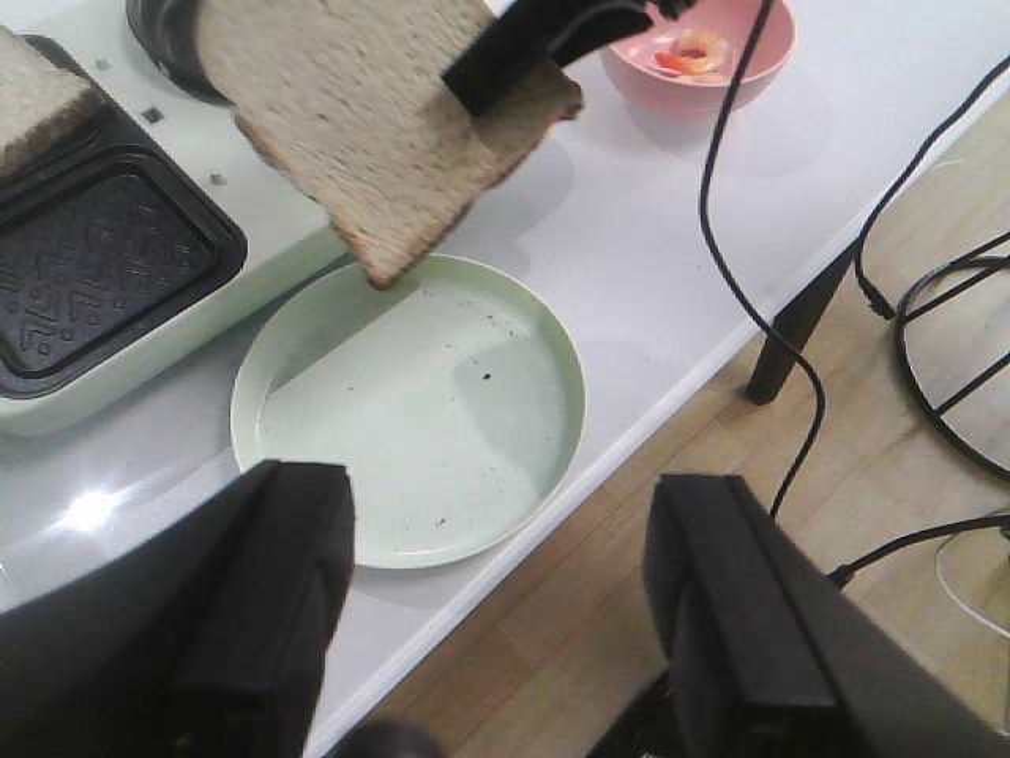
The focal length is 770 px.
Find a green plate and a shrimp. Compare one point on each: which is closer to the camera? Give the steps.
Green plate: pixel (436, 386), depth ~ 42.7 cm
Shrimp: pixel (699, 51), depth ~ 56.8 cm
Compare the depths: 42.7 < 56.8
Answer: green plate
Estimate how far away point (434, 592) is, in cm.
37.5
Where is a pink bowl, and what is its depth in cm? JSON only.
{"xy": [692, 98], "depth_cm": 49.2}
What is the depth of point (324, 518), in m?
0.096
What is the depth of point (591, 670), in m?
1.103
